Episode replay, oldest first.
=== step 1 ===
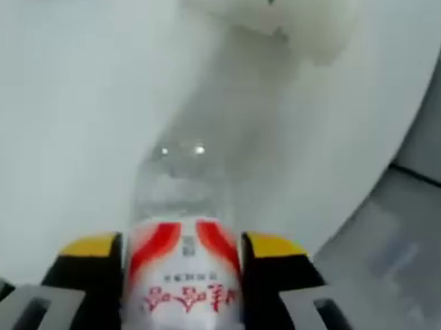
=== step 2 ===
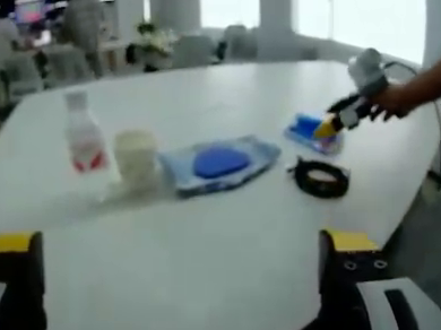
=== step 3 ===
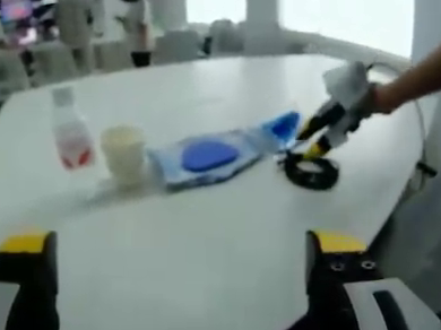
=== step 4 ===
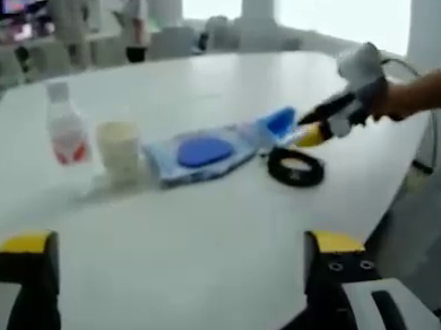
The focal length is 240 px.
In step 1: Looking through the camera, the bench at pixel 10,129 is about 13.3 centimetres away.
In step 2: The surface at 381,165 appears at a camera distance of 46.4 centimetres.
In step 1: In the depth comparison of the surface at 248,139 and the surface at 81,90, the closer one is the surface at 81,90.
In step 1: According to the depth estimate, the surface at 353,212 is 24.9 centimetres from the camera.
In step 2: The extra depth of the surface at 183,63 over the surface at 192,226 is 134.9 centimetres.
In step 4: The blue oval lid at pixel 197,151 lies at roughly 42.6 centimetres from the camera.
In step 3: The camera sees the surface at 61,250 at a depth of 24.1 centimetres.
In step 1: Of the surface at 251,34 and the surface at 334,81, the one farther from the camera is the surface at 334,81.
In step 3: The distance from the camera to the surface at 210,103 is 69.2 centimetres.
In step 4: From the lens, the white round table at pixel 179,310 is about 20.7 centimetres away.
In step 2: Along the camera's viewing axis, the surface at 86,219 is 30.1 centimetres out.
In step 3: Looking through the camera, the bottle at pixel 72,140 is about 26.6 centimetres away.
